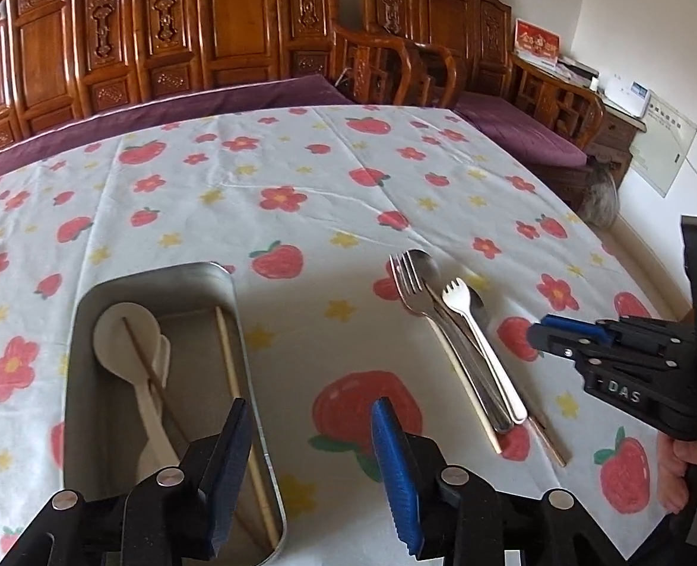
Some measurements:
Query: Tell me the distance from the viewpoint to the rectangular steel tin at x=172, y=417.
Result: Approximately 0.218 m.
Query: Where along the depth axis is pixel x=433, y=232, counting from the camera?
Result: Approximately 0.400 m.
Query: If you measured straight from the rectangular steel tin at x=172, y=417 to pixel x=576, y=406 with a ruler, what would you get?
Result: Approximately 0.330 m.
